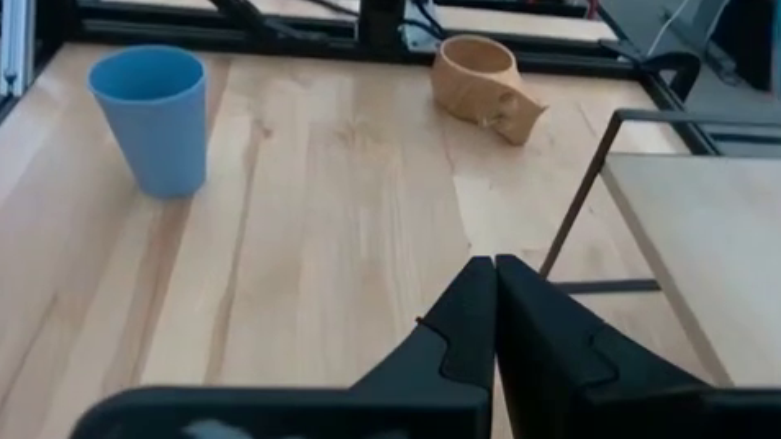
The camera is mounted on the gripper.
> Does aligning the hand with the blue cup near x=148, y=84 involve moving right?
No.
> What is the remaining forward travel for the fingers to reach the blue cup near x=148, y=84 (centimetres)? Round it.
34 centimetres.
